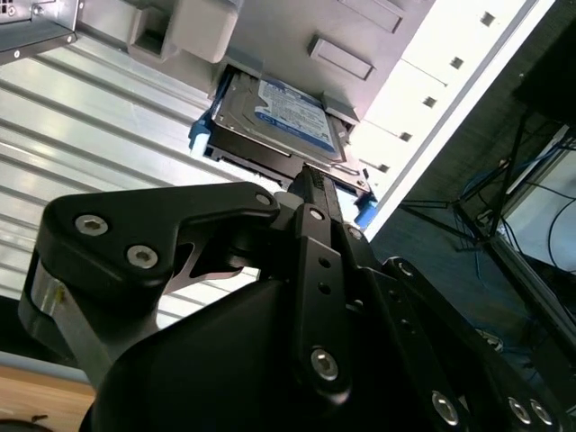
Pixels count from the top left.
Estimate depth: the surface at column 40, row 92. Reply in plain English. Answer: That's 0.327 m.
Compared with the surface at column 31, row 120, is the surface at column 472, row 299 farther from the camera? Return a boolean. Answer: true
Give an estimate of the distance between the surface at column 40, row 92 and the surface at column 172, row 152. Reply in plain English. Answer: That's roughly 0.128 m.
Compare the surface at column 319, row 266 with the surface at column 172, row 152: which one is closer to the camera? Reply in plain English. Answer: I'd say the surface at column 319, row 266.
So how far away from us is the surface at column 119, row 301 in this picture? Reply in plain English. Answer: 0.072 m or so.
